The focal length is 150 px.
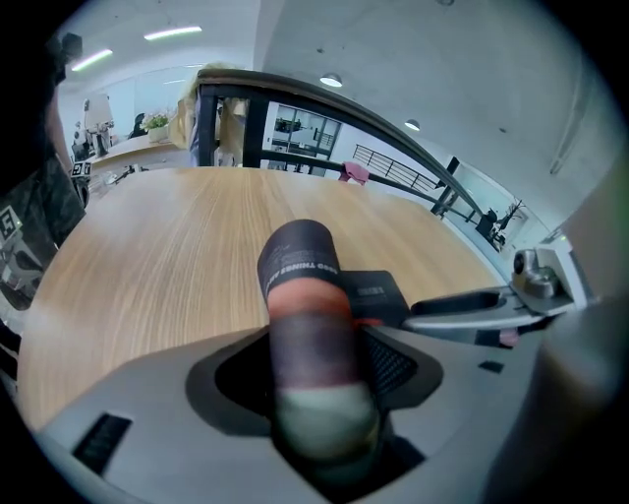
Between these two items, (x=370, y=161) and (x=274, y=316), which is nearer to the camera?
(x=274, y=316)

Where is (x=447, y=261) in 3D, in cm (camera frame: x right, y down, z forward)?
(32.1, 2.0, 28.7)

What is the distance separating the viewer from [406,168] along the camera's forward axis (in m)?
4.76

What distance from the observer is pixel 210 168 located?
27.9cm

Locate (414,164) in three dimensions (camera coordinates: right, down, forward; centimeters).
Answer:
(373.5, -330.9, 447.2)

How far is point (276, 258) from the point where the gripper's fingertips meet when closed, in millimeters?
62

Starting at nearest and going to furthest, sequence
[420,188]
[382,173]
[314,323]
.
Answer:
[314,323] → [420,188] → [382,173]

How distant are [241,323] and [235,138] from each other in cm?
58.1

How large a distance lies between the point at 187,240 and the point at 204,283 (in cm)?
6.3

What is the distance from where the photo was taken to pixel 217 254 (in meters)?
0.13

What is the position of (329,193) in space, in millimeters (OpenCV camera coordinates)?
(35, -141, 335)

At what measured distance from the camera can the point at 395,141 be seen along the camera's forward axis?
0.49m

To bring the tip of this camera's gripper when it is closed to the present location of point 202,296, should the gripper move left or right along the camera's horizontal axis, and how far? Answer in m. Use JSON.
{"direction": "left", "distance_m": 0.099}

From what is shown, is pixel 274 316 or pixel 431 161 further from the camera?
pixel 431 161

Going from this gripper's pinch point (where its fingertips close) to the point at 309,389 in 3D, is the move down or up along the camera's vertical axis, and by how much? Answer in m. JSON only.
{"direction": "down", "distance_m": 0.019}

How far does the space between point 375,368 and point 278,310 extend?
0.256 ft

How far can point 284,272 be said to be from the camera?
0.10 meters

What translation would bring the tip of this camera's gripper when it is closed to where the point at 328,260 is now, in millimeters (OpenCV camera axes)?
(3, -48, 2)

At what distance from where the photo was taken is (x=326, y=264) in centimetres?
10.9

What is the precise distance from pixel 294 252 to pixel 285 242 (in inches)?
0.49

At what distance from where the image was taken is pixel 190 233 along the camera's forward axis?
0.458 feet

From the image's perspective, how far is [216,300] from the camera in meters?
0.10

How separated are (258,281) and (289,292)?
0.04m

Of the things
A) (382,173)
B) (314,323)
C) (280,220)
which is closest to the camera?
(314,323)

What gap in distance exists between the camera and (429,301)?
0.13 m

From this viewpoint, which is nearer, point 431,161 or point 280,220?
point 280,220

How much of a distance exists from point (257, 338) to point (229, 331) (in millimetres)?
26
